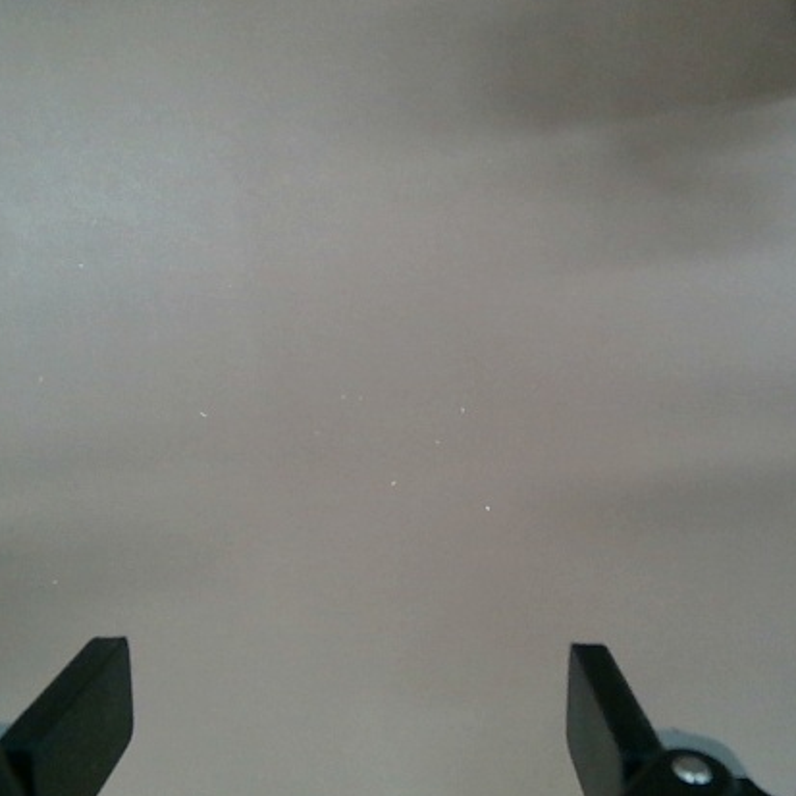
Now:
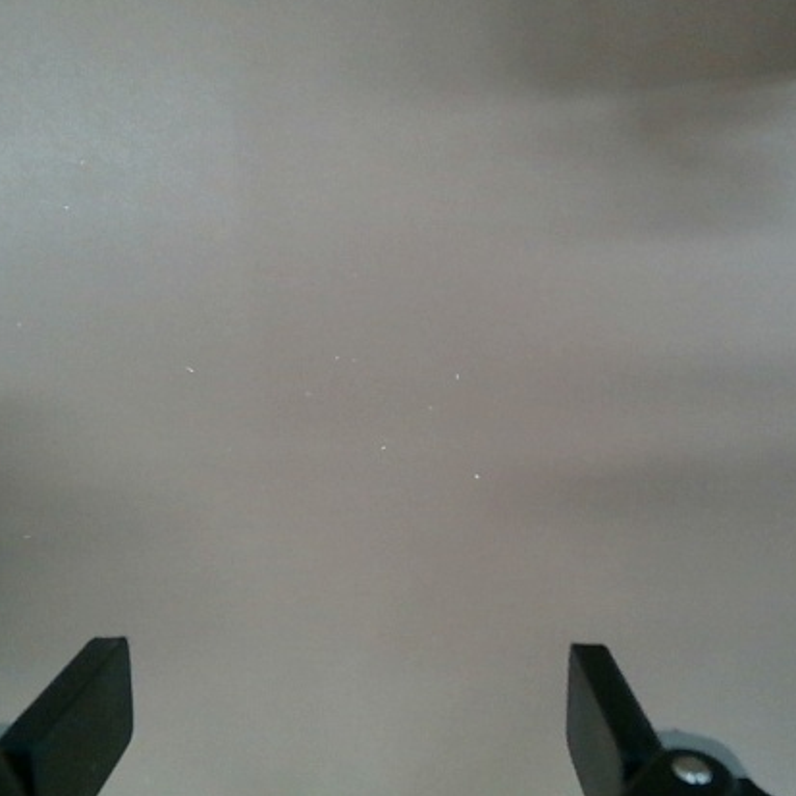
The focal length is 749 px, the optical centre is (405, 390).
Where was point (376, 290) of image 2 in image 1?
[379, 328]
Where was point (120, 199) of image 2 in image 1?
[131, 254]
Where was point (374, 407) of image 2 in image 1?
[383, 443]
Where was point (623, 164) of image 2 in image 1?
[615, 193]
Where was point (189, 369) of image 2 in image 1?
[203, 413]
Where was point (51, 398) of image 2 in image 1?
[73, 447]
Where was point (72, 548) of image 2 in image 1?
[98, 592]
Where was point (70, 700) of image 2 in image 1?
on the gripper
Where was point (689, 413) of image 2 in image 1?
[699, 436]
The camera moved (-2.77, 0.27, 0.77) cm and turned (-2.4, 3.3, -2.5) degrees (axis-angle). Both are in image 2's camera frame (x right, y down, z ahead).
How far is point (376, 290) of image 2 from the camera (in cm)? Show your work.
In image 1: (379, 328)
Lens distortion: small
Without the rotation = (379, 328) rotated by (2.4, -3.3, 2.5) degrees = (339, 294)
Shift in x = 339 − 376 = -37 px
Pixels from centre = 339 − 405 = -66 px
Depth = (focal length × move right − pixels from centre × move ahead) ÷ shift = (749 × (-2.77) − (-66) × 0.77) ÷ (-37) = (-2074.73 − (-50.82)) ÷ (-37) = -2023.91 ÷ (-37) = 54.7 cm
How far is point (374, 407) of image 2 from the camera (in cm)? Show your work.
In image 1: (383, 443)
Lens distortion: small
Without the rotation = (383, 443) rotated by (2.4, -3.3, 2.5) degrees = (338, 410)
Shift in x = 338 − 374 = -36 px
Pixels from centre = 338 − 405 = -67 px
Depth = (focal length × move right − pixels from centre × move ahead) ÷ shift = (749 × (-2.77) − (-67) × 0.77) ÷ (-36) = (-2074.73 − (-51.59)) ÷ (-36) = -2023.14 ÷ (-36) = 56.2 cm
